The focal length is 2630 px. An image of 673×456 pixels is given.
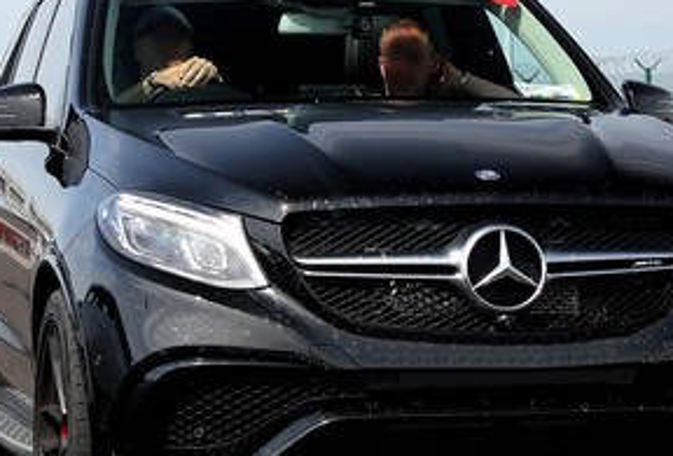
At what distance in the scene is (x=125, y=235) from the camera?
22.7 ft

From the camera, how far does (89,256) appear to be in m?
7.01

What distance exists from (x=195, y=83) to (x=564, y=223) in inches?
64.8

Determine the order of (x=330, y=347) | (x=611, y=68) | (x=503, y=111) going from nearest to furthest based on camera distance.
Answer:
(x=330, y=347)
(x=503, y=111)
(x=611, y=68)

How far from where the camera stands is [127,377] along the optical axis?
6.70 m

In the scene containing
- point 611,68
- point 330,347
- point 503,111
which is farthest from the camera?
point 611,68

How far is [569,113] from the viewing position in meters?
7.85

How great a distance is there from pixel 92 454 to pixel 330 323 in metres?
0.76

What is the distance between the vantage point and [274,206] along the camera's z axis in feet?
22.0

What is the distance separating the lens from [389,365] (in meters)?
6.53

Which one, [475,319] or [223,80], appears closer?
[475,319]

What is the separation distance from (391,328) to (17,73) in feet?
11.6

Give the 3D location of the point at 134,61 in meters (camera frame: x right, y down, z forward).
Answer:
(-0.63, -0.52, 8.17)

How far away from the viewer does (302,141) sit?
709 centimetres

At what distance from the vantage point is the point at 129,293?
6756 millimetres

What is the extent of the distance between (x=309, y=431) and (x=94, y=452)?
2.09 ft

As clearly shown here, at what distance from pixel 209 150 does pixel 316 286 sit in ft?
2.05

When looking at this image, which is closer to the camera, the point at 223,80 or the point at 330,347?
the point at 330,347

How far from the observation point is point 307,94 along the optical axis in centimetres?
806

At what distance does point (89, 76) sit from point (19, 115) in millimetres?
250

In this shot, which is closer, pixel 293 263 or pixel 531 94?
pixel 293 263

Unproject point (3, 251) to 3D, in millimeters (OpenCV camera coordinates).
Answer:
(-1069, 75, 8413)

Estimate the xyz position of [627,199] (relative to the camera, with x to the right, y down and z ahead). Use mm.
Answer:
(754, -73, 6839)
